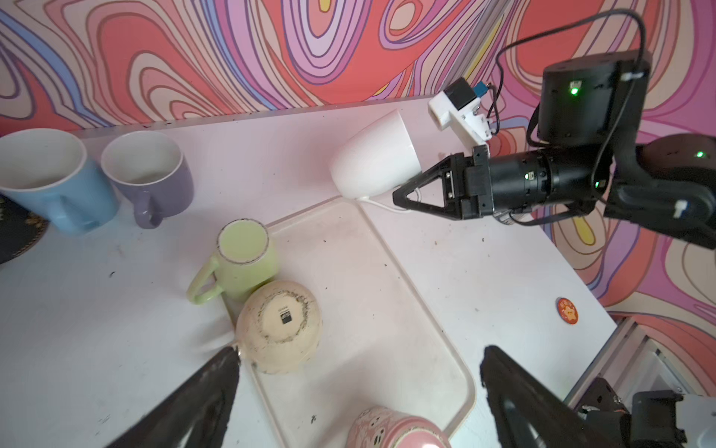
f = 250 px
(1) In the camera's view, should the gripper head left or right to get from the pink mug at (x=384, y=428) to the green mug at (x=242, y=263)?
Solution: Left
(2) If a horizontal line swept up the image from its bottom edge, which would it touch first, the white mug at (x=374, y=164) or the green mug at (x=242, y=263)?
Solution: The green mug
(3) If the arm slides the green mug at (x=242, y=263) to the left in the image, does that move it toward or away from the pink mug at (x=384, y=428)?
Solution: Away from
